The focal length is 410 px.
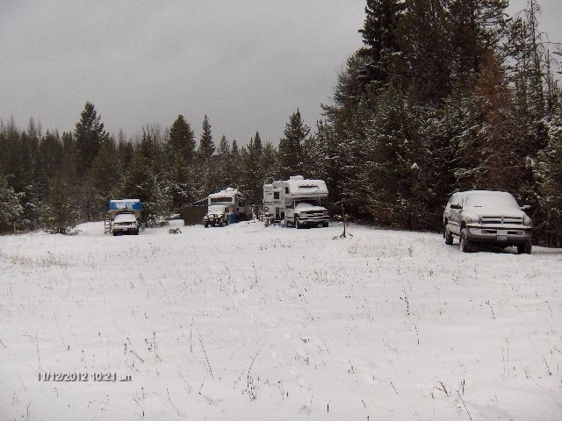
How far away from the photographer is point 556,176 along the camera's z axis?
1448 centimetres

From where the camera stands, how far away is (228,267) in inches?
510

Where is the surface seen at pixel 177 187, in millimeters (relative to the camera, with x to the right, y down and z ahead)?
(-13012, -2935, 51469)

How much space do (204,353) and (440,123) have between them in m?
24.7

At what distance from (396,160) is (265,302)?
20.4 meters

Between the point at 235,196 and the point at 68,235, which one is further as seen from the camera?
the point at 235,196

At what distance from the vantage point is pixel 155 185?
44344 millimetres

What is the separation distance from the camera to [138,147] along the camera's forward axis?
64250 mm

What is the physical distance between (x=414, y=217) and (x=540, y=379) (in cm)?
2227

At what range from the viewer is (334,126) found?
3822cm

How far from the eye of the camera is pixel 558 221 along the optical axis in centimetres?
1694

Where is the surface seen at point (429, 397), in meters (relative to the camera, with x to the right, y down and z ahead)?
(1.52, 1.92, 4.17)

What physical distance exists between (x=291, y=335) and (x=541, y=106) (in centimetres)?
2019

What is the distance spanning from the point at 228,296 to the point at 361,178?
74.3 feet

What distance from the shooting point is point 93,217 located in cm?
6938

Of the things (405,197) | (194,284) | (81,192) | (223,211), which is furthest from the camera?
(81,192)

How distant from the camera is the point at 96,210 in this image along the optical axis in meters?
68.8

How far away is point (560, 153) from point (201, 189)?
1852 inches

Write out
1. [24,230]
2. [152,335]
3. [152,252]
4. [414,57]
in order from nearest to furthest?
1. [152,335]
2. [152,252]
3. [414,57]
4. [24,230]

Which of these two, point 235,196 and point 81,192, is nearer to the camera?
point 235,196

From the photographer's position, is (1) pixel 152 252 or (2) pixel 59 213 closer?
(1) pixel 152 252

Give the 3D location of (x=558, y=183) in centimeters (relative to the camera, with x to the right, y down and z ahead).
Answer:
(974, -94, 1435)

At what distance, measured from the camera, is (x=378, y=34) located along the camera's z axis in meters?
40.4
